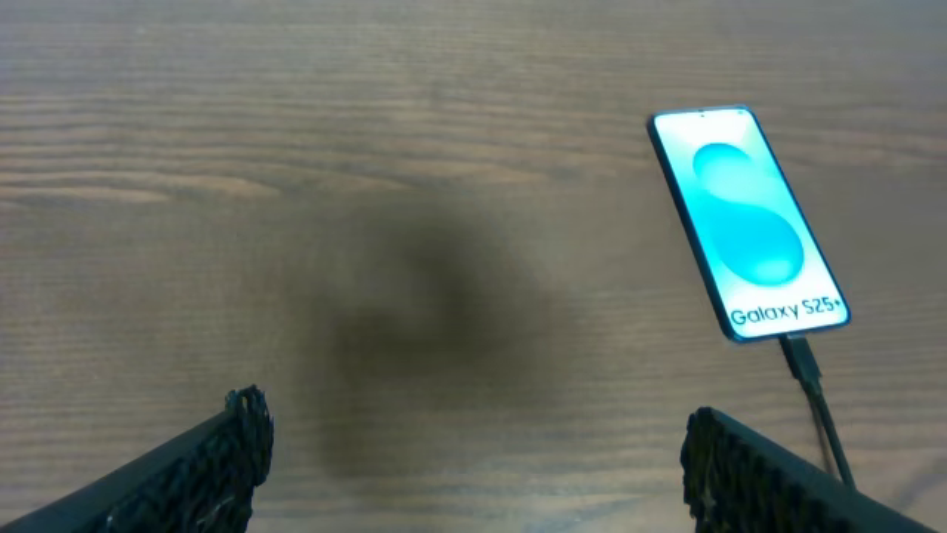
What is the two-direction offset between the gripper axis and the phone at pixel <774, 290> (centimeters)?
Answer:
Go 17.1 cm right and 6.1 cm down.
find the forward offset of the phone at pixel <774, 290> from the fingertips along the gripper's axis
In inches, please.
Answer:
6.7 in.
